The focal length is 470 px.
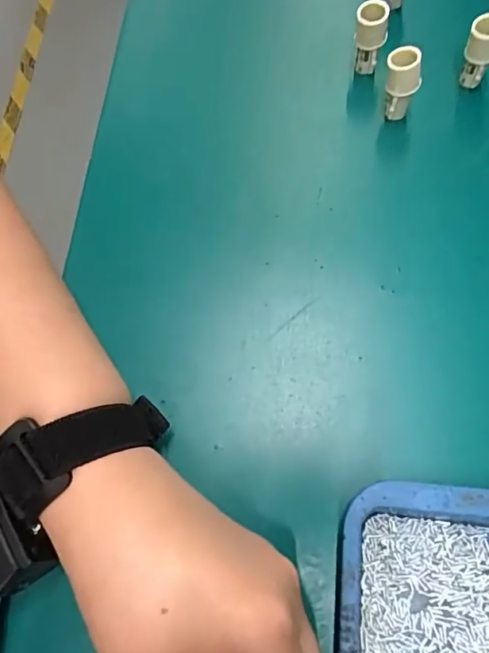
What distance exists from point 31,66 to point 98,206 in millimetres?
719

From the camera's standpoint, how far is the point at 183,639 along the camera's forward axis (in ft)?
0.553

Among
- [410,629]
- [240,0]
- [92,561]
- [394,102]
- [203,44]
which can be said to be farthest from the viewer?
[203,44]

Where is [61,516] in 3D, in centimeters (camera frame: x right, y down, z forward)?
(-7.1, 7.4, 18.5)

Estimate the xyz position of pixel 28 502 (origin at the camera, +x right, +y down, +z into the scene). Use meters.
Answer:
(-0.088, 0.072, 0.193)

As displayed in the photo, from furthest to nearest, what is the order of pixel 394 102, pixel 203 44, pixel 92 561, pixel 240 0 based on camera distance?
pixel 203 44 > pixel 240 0 > pixel 394 102 > pixel 92 561

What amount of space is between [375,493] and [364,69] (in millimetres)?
269

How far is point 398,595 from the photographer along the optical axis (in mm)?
223

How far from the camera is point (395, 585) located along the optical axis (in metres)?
0.224

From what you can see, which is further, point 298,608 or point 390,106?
point 390,106

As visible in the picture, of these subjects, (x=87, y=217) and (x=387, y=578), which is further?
(x=87, y=217)

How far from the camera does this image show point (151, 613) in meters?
0.170

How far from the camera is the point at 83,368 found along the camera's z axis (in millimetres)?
218

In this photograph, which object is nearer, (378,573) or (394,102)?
(378,573)

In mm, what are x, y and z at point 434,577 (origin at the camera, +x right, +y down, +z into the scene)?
(90, 119, 226)

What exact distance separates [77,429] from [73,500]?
0.028 m

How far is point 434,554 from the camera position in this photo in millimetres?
228

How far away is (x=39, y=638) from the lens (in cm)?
23.0

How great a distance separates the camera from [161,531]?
0.186 m

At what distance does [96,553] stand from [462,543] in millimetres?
169

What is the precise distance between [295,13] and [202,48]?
0.555 feet

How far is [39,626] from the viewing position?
0.231m
